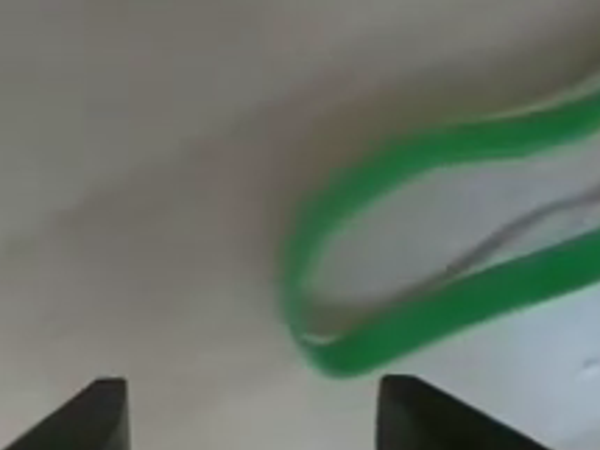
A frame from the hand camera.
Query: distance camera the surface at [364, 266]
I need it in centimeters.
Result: 11.6
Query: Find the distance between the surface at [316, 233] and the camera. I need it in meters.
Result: 0.110
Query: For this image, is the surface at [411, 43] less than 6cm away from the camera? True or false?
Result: false
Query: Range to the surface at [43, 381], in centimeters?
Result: 11.9
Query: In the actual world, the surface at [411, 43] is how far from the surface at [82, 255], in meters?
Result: 0.044
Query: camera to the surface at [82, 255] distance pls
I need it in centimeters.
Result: 10.6
